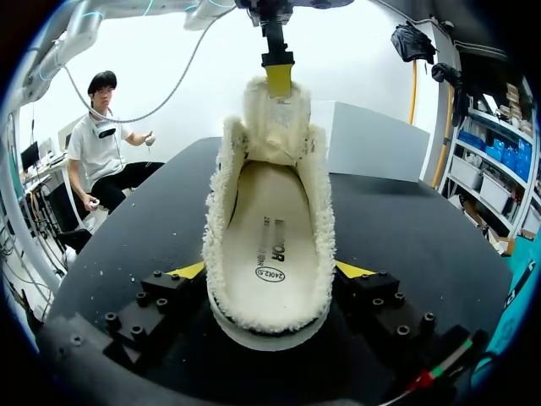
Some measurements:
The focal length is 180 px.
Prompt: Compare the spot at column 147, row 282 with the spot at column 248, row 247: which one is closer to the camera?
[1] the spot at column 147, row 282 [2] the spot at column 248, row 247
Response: [1]

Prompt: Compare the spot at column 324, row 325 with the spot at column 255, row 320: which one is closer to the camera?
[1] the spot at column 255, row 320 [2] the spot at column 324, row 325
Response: [1]

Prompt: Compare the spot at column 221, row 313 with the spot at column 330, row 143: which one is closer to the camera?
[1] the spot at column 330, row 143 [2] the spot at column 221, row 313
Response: [2]

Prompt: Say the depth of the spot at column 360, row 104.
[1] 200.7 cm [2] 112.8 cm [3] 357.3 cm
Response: [2]

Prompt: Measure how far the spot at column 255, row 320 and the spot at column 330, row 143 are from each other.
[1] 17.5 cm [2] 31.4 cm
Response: [2]

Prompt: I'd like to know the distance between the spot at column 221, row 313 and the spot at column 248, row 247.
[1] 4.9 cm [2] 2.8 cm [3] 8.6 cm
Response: [1]

